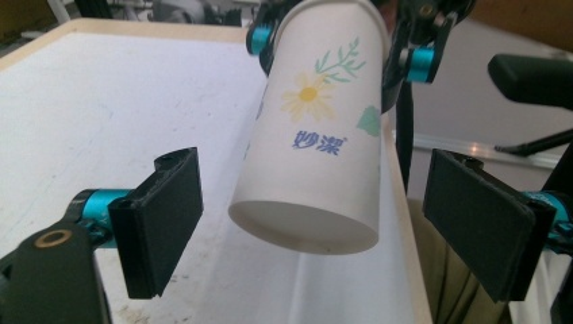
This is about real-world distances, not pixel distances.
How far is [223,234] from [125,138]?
0.163 m

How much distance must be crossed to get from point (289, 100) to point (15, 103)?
39.6 centimetres

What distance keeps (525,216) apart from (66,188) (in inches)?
12.23

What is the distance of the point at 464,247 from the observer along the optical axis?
0.085 meters

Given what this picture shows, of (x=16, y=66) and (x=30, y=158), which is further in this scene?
(x=16, y=66)

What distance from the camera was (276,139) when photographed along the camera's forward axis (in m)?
0.105

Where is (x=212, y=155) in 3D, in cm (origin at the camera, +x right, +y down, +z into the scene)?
(-7.2, -0.6, 28.6)

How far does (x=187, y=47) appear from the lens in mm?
457

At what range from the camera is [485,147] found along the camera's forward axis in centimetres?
109.6

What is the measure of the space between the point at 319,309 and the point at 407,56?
0.159 m

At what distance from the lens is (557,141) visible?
37.61 inches

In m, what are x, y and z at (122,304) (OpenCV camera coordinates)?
(-0.107, 0.092, 0.189)

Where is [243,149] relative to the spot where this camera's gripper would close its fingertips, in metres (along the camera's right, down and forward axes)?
(-0.052, -0.020, 0.181)

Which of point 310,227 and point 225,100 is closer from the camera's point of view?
point 310,227

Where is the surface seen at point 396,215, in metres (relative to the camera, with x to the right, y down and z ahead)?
(0.091, 0.044, 0.243)

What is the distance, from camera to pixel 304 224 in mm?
102

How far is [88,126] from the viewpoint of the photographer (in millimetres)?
316

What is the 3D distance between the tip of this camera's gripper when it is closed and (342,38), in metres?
0.062

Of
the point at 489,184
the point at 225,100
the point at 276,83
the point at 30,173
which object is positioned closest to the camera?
the point at 489,184

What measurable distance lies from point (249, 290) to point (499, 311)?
23.7 cm

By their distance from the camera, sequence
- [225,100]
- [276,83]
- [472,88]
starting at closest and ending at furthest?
[276,83]
[225,100]
[472,88]

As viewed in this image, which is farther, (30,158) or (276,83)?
(30,158)

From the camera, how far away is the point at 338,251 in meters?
0.113

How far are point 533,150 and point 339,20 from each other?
1223 millimetres

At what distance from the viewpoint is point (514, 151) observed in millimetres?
1066

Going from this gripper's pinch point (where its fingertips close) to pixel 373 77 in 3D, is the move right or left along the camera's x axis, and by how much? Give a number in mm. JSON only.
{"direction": "right", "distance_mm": 27}

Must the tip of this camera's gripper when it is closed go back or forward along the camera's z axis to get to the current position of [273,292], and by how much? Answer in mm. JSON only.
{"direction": "forward", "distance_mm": 83}
